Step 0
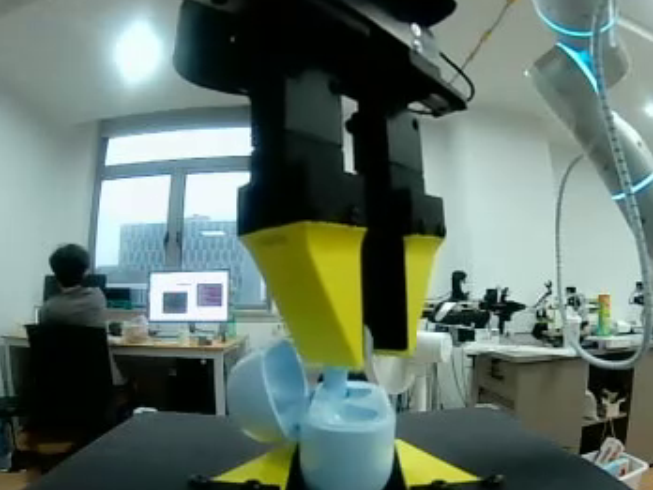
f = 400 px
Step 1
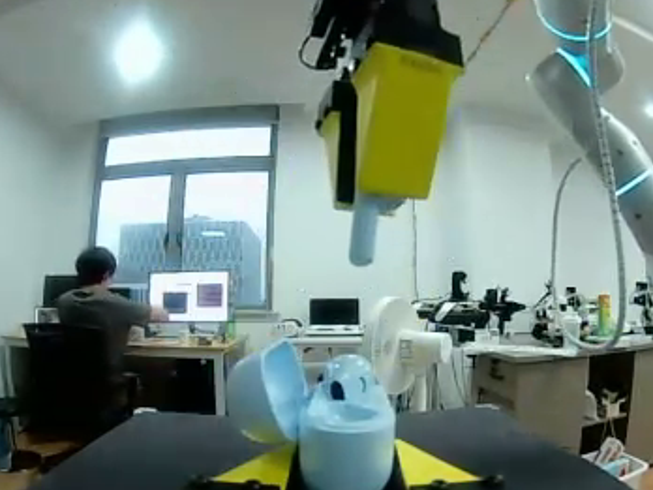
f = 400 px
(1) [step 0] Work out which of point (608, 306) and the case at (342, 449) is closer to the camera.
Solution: The case at (342, 449).
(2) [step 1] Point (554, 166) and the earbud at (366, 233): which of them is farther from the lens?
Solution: Point (554, 166).
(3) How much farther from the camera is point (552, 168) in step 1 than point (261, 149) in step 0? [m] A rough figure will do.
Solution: 2.9 metres.
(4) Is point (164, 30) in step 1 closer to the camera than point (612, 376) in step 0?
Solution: No.
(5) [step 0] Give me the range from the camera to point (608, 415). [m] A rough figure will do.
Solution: 1.3 metres.
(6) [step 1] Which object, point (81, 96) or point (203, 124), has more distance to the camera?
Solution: Point (203, 124).
